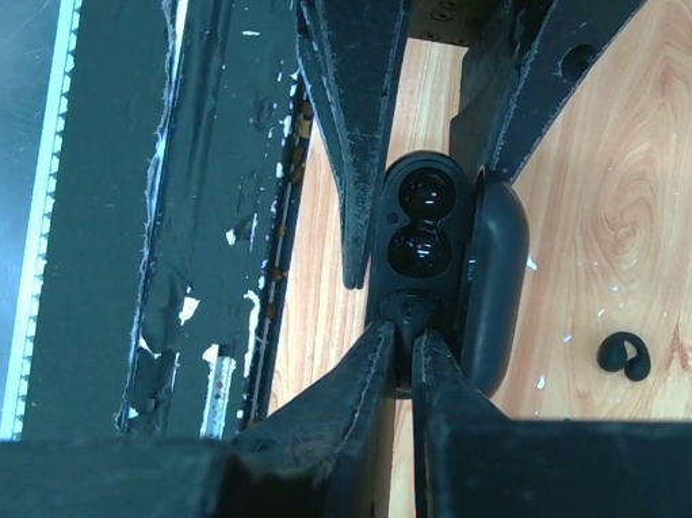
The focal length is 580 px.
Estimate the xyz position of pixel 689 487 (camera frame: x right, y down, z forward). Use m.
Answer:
(0.019, 0.013, 0.030)

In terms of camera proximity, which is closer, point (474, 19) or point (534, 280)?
point (474, 19)

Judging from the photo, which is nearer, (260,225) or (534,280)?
(534,280)

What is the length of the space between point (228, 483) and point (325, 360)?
0.867ft

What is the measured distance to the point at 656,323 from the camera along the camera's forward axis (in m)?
0.272

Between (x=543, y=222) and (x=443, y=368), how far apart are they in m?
0.196

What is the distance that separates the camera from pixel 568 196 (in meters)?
0.279

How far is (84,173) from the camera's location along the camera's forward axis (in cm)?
32.2

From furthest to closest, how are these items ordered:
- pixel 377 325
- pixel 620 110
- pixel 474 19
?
pixel 620 110
pixel 474 19
pixel 377 325

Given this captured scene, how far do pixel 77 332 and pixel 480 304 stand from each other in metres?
0.259

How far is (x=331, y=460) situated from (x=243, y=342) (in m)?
0.252

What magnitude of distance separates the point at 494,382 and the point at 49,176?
27.7 centimetres

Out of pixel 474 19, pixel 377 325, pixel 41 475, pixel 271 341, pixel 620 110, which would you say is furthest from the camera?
pixel 271 341

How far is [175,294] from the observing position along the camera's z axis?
318 mm

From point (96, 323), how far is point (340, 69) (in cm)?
24.6

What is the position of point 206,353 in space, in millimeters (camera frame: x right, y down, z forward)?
(-72, 50, 317)

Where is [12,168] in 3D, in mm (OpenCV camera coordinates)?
(-172, -47, 330)

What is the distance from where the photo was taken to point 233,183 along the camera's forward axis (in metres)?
0.311

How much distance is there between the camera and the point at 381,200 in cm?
14.8

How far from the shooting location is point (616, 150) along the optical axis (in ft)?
0.899

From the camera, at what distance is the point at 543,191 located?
281 millimetres

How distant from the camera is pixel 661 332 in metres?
0.272

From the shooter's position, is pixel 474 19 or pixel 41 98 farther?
pixel 41 98
